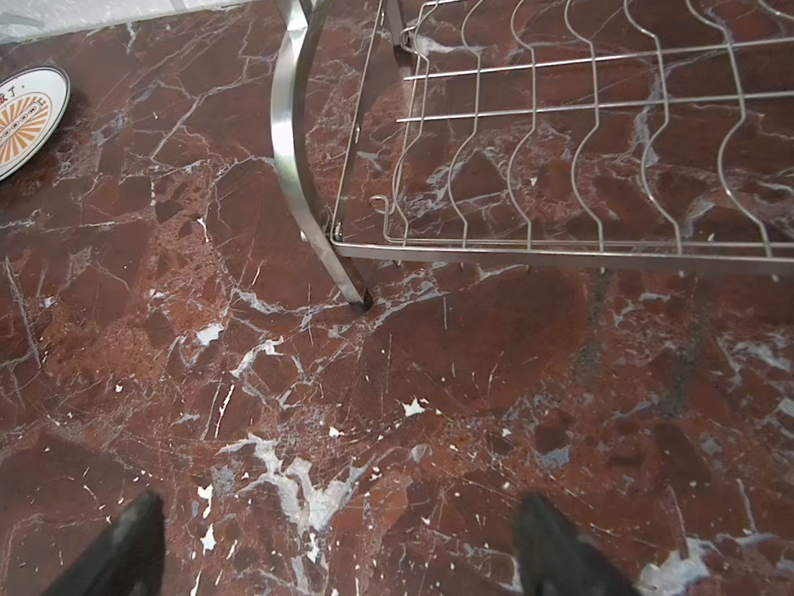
Question: Tool tip moves 180 millimeters along its heading. Still short of the dish rack at pixel (678,101) afterwards?
(a) Yes
(b) No
Answer: a

Question: Operator question: is the dish rack at pixel (678,101) on the right of the gripper?
(a) Yes
(b) No
Answer: a

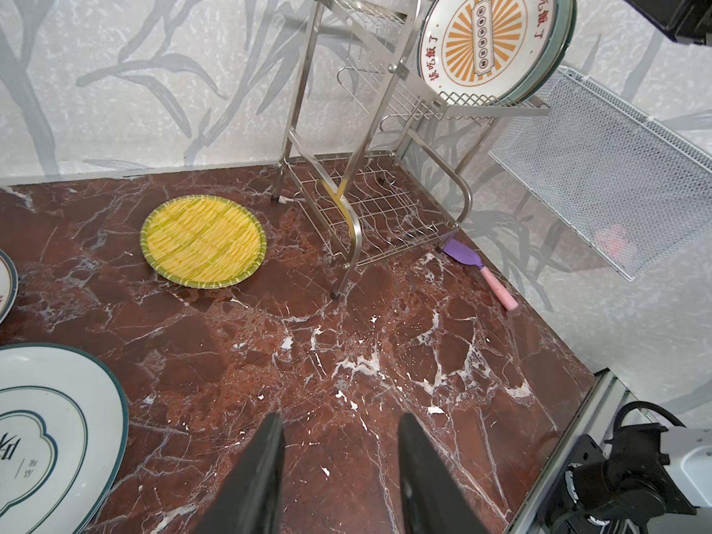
Question: Tool tip moves 170 millimeters along its heading. Still short of the teal-rimmed white plate at pixel (13,435) afterwards?
(a) No
(b) Yes
Answer: a

Question: Operator question: is the teal-rimmed white plate at pixel (13,435) on the right of the gripper?
(a) No
(b) Yes
Answer: a

